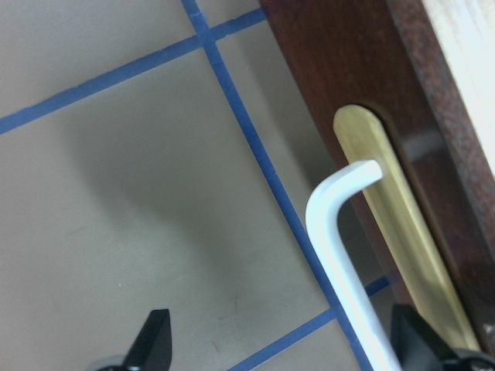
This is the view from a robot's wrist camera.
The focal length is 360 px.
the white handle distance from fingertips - 6.3 centimeters
